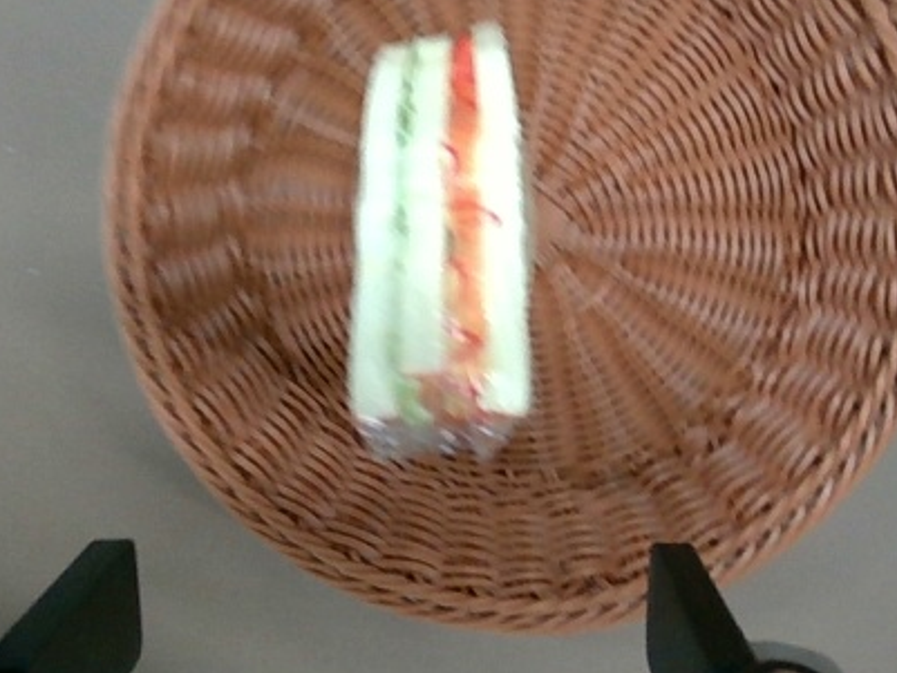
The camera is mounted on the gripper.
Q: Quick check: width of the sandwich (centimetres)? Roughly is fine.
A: roughly 5 cm
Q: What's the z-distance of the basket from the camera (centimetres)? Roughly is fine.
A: I'd say 34 cm.
